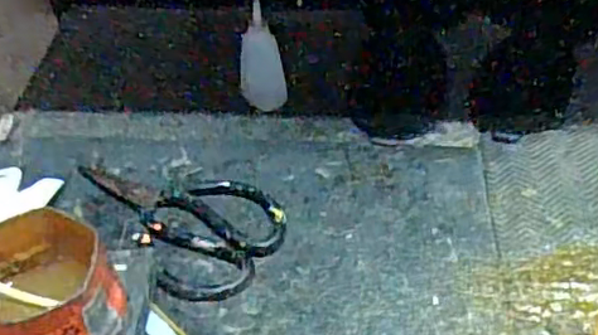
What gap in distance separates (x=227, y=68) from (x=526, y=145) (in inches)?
10.35

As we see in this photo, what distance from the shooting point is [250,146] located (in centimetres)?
61.4

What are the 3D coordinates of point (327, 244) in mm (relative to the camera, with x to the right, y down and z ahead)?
(21, 57, 535)

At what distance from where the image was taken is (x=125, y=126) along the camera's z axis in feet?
2.13

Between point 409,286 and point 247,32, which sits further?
point 247,32

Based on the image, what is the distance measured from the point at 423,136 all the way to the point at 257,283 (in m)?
0.20

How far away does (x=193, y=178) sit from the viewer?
58.8 centimetres

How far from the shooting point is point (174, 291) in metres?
0.51

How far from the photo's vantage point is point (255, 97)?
638 millimetres

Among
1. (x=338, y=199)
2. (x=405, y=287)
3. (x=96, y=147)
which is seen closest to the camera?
(x=405, y=287)

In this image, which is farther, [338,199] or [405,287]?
[338,199]

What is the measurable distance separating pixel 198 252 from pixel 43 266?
107 millimetres

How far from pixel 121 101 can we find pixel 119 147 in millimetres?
62

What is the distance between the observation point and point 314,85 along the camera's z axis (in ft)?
2.07

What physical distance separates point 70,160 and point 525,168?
368 mm

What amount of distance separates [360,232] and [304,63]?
0.550 feet

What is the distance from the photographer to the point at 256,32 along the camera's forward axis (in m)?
0.61

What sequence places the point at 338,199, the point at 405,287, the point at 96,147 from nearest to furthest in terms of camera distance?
the point at 405,287 < the point at 338,199 < the point at 96,147

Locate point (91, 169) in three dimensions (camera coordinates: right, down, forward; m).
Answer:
(-0.166, 0.002, 0.597)

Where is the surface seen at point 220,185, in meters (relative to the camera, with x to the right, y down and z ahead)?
(-0.062, 0.015, 0.581)

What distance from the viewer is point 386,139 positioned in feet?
2.00

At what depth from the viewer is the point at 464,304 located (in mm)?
490

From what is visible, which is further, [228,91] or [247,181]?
[228,91]
